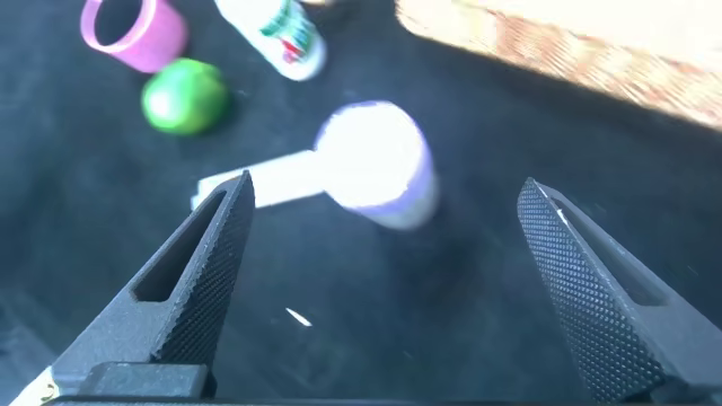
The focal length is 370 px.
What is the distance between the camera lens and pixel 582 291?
90mm

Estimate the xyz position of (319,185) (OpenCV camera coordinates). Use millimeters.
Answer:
(-35, -19, 332)

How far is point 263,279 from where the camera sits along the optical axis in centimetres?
34.0

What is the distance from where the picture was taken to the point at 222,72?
39.6cm

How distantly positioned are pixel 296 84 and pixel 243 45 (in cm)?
8.6

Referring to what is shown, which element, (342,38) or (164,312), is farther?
(342,38)

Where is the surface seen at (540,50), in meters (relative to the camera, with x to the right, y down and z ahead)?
(0.135, -0.116, 0.269)

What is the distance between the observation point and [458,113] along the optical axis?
1.021 feet

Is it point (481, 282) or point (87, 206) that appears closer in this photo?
point (481, 282)

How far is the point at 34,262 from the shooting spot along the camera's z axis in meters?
0.43

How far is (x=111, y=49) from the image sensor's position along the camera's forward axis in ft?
1.23

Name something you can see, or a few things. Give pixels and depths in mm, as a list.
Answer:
- roll [378, 158]: 206 mm

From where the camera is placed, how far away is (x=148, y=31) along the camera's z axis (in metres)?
0.37

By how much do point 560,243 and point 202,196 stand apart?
351mm

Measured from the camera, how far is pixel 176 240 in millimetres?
93

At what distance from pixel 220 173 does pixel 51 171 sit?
0.25 m

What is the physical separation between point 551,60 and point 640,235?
142 mm
